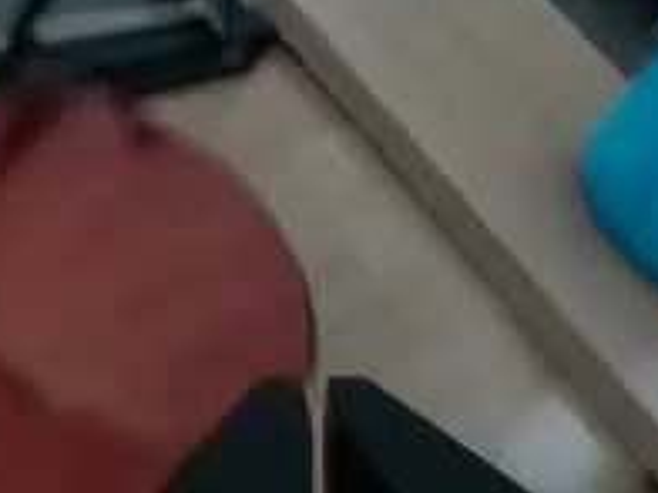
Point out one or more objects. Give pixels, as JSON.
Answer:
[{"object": "red tumbler", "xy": [38, 360]}]

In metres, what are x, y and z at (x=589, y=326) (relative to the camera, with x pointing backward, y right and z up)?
(-0.326, 0.075, -0.024)

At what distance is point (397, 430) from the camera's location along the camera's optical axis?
92 millimetres

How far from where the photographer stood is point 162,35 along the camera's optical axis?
583 millimetres

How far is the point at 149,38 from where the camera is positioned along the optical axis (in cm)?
57.3

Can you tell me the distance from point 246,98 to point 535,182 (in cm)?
27.0

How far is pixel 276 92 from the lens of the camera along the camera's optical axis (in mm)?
631

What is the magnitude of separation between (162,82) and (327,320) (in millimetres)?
158

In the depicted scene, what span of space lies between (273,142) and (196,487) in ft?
1.70

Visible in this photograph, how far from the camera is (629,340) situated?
1.102ft

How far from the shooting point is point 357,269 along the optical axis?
55.7 cm

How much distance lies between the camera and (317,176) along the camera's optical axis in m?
0.60

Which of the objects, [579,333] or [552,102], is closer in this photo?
[579,333]

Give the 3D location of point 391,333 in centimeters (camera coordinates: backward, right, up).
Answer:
(-53.7, 2.9, -4.3)

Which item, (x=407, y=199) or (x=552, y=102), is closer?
(x=552, y=102)

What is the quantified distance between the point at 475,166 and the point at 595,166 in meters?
0.05

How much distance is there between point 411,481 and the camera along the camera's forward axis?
0.08 metres
